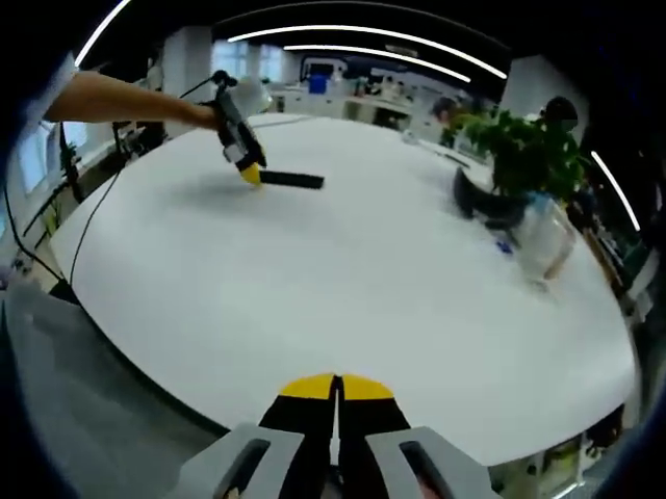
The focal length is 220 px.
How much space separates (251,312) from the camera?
0.680 ft

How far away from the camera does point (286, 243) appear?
0.278 metres

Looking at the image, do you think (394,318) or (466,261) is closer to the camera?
(394,318)

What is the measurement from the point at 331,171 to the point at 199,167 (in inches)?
12.88

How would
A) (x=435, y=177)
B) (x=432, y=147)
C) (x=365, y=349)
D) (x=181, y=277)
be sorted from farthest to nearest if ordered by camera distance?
(x=432, y=147) > (x=435, y=177) > (x=181, y=277) > (x=365, y=349)

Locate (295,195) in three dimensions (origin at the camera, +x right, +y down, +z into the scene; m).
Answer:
(-0.068, -0.119, 0.359)

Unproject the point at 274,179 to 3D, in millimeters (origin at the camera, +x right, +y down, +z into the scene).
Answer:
(-113, -162, 380)

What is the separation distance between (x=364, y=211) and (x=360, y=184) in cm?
9.7

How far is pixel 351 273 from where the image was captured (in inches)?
10.12

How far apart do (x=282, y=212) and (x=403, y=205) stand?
215 millimetres

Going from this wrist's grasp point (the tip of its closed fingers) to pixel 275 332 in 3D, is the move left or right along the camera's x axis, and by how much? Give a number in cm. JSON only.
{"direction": "left", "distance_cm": 6.8}

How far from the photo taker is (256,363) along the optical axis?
174mm

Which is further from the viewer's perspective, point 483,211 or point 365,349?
point 483,211

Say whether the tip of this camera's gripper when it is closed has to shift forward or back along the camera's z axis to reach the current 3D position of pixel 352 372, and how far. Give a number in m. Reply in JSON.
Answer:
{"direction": "forward", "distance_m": 0.051}

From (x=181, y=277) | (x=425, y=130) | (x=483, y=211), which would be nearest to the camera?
(x=181, y=277)

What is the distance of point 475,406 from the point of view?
15.5 centimetres

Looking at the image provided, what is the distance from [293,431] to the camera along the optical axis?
0.057 metres

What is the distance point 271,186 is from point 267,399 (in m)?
0.346

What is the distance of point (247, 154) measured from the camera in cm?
31.8

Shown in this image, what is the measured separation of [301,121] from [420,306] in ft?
3.005

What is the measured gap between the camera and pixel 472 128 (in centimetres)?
37.9

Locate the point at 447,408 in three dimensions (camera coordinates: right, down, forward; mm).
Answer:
(108, 136, 157)

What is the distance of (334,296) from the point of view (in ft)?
0.764

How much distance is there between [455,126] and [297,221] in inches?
18.80

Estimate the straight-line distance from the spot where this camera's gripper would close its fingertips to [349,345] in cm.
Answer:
7.2

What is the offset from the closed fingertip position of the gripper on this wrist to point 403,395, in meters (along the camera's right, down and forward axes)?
(0.050, 0.062, 0.039)

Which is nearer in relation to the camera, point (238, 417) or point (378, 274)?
point (238, 417)
